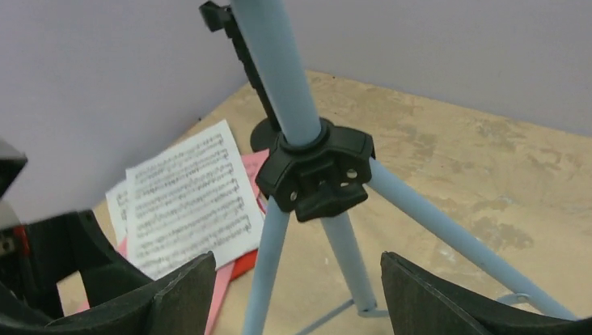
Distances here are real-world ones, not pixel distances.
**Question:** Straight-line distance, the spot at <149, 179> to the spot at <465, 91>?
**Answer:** 54.4 cm

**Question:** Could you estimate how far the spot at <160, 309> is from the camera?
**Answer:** 8.7 cm

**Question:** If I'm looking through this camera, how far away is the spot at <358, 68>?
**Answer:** 64.5 cm

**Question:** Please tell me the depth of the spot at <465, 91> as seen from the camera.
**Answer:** 52.3 cm

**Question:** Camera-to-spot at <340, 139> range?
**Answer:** 17.4 cm

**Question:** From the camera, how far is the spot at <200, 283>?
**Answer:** 12.2 cm

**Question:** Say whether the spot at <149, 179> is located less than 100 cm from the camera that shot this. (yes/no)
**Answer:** yes

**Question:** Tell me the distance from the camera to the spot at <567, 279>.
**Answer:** 33.4 cm

